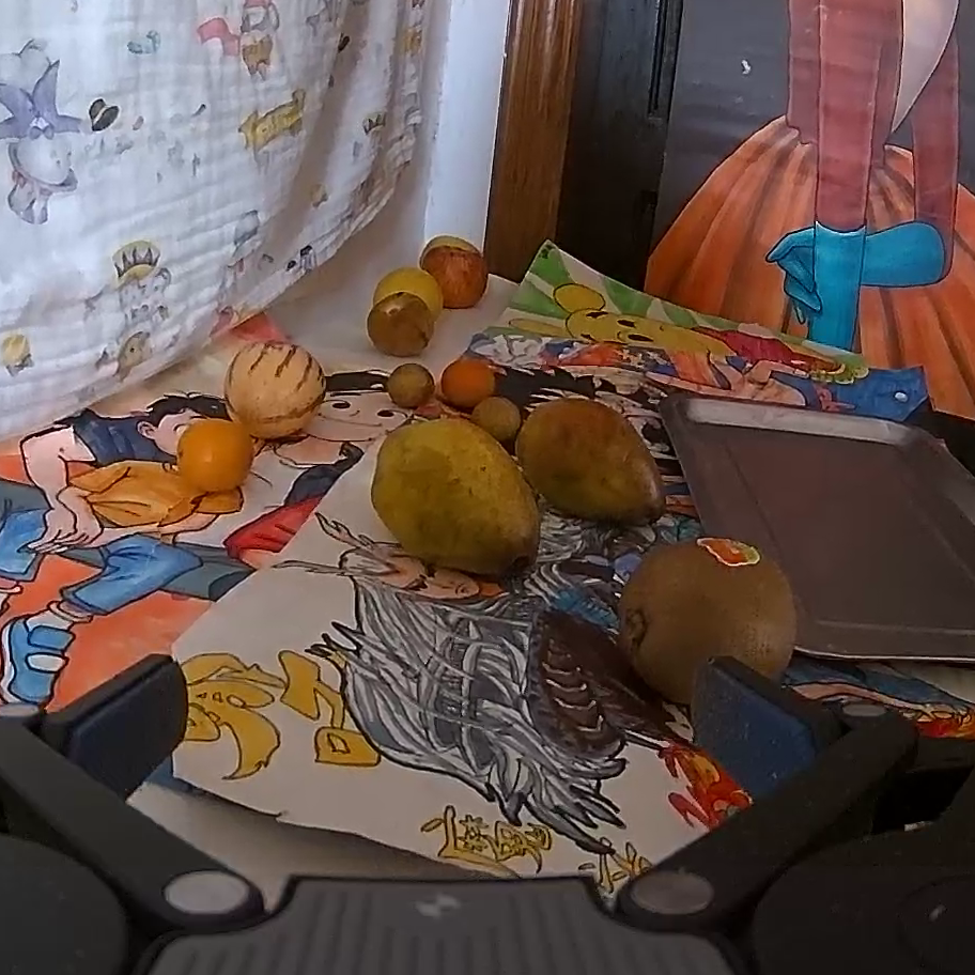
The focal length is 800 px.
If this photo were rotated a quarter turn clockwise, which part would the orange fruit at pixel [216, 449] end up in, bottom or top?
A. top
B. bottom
A.
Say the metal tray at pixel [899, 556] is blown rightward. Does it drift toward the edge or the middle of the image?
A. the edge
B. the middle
A.
